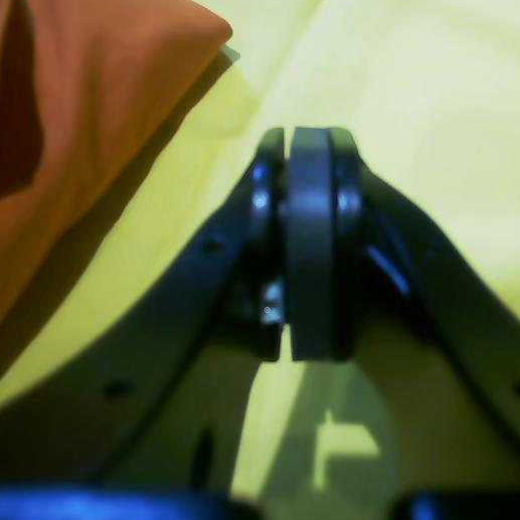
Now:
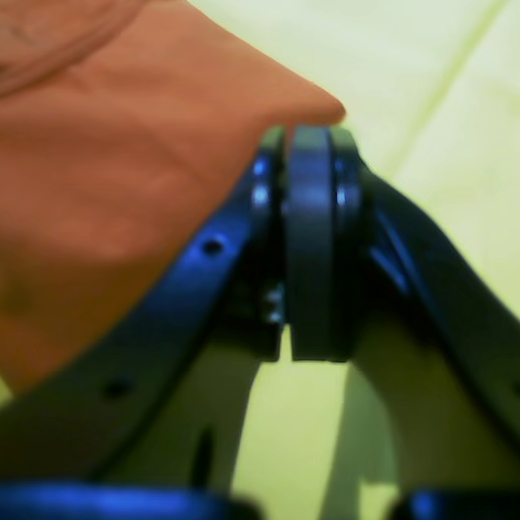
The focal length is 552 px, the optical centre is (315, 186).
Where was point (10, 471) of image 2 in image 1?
on the gripper
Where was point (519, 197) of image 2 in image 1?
[406, 98]
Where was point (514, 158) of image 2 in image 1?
[401, 57]
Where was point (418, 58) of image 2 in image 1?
out of view
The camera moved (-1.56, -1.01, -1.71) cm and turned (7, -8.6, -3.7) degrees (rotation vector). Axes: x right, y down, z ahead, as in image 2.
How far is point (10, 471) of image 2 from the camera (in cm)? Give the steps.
In image 1: it moves with the camera, so can't triangulate
Depth ≈ 4.7 cm
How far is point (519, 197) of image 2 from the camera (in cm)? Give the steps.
In image 1: (406, 98)
Lens distortion: small
Corrected for the turn = (406, 98) rotated by (-7, 8.6, 3.7) degrees = (496, 173)
Disparity in y = 173 − 197 = -24 px
Pixels from centre = 173 − 186 = -13 px
Depth = (focal length × move down − pixels from centre × move ahead) / disparity = (552 × (-1.01) − (-13) × (-1.71)) / (-24) = (-557.52 − 22.23) / (-24) = -579.75 / (-24) = 24.2 cm
